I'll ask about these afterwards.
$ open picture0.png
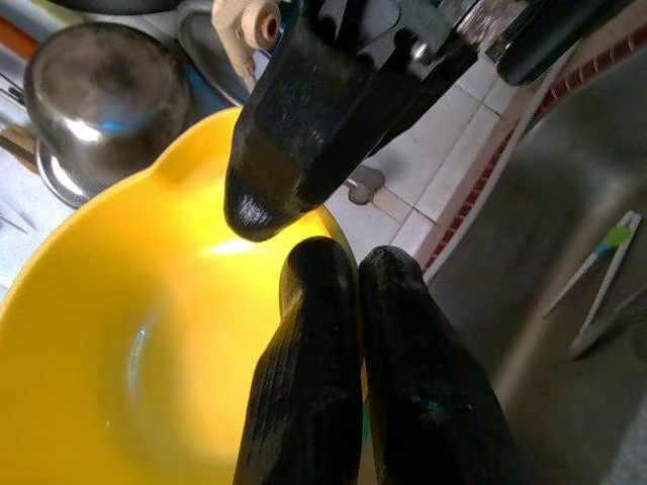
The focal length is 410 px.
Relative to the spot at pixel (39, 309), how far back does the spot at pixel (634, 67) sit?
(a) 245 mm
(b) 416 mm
a
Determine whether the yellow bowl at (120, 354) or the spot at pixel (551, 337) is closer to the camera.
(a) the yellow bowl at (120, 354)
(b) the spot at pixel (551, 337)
a
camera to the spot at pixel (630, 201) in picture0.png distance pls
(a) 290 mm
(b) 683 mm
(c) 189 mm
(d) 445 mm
d
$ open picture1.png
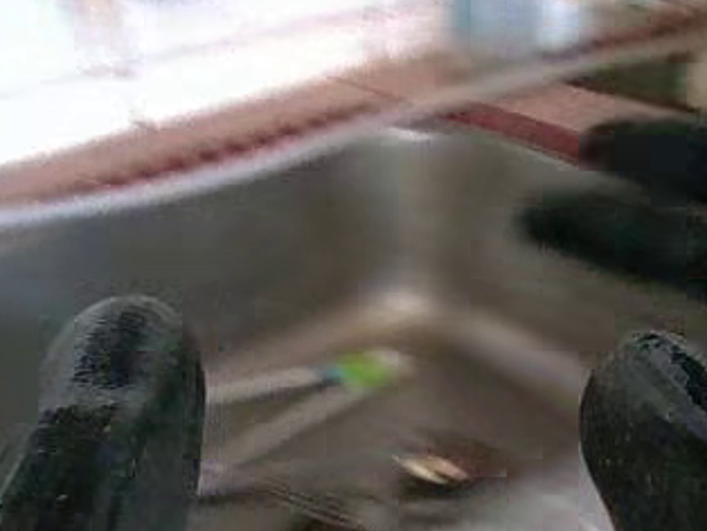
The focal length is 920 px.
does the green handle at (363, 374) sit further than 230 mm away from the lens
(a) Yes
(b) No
a
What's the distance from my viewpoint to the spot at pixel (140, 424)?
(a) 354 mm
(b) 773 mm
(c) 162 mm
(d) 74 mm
d
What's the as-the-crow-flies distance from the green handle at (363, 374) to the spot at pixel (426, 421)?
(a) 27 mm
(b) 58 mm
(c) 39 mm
b
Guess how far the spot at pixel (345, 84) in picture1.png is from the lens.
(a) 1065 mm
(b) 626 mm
b
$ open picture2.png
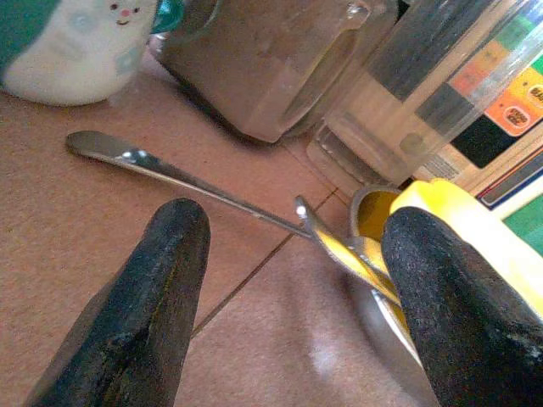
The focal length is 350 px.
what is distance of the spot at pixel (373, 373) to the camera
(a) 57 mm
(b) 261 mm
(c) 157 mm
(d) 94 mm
c
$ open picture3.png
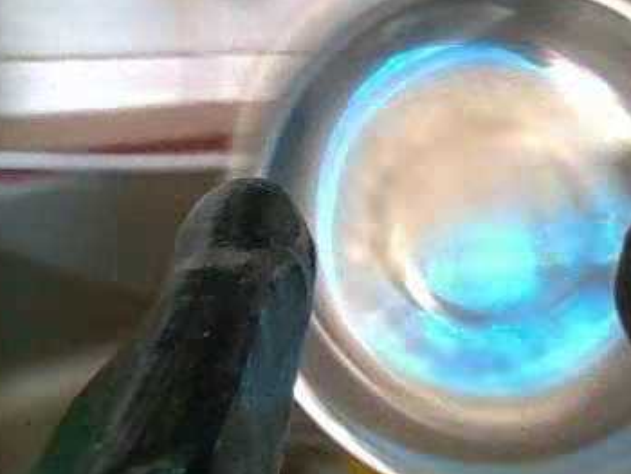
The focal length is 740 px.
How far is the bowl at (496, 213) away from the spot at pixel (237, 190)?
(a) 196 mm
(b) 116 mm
b
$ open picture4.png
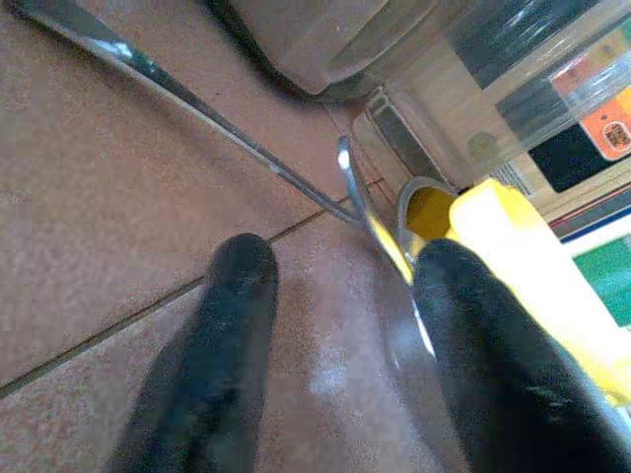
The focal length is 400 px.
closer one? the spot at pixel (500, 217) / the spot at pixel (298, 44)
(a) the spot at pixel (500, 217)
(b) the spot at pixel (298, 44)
a
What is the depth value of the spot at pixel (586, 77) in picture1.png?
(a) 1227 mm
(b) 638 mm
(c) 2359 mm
b
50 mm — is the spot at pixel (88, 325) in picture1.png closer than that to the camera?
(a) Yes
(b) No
b
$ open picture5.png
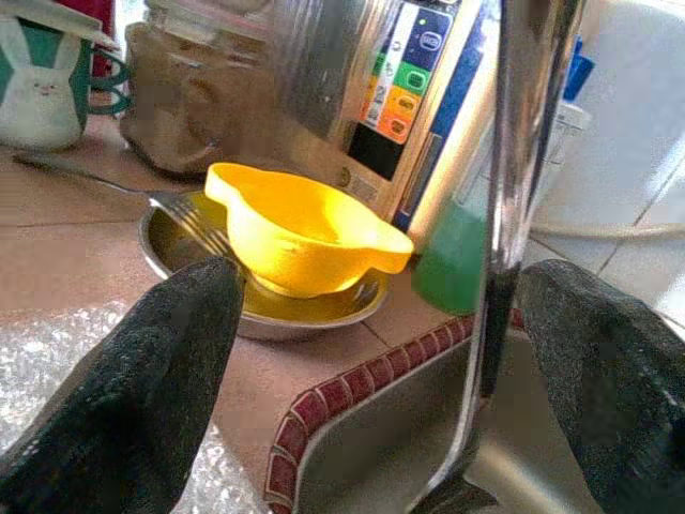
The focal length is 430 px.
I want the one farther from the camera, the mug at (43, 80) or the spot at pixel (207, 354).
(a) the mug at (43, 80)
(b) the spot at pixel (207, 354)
a
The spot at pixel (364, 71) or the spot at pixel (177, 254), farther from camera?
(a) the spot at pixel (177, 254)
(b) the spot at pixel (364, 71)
b
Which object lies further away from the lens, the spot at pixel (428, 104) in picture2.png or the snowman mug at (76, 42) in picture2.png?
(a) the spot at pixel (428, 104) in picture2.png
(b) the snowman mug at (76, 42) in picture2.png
a
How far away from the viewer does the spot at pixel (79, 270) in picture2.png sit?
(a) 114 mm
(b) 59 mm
a
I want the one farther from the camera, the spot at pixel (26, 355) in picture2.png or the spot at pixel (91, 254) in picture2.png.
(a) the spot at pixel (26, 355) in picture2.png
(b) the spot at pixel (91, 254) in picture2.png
b
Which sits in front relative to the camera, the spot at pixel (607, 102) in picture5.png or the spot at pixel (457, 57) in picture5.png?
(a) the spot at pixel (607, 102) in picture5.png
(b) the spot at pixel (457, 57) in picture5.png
b
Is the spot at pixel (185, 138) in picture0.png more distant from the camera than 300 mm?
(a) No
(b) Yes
a
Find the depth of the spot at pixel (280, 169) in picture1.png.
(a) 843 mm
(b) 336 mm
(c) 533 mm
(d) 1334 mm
c
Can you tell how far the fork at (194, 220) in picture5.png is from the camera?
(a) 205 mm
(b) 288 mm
b
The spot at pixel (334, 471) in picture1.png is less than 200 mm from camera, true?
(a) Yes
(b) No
b
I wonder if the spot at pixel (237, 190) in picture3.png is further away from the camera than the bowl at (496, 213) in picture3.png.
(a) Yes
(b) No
b
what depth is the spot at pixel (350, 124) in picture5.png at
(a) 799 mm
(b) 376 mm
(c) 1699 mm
b
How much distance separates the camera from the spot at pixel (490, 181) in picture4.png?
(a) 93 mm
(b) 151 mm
b
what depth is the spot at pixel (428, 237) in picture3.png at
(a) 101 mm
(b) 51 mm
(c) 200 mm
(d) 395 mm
c
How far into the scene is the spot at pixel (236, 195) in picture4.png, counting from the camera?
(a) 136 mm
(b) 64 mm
a
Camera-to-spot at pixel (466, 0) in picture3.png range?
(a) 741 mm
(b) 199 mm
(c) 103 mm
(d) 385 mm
b
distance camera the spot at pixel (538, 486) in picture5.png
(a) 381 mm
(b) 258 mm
a
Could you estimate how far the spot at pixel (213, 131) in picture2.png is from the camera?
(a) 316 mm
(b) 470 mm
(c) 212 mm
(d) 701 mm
c
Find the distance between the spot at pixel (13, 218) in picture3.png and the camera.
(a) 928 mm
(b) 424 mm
b
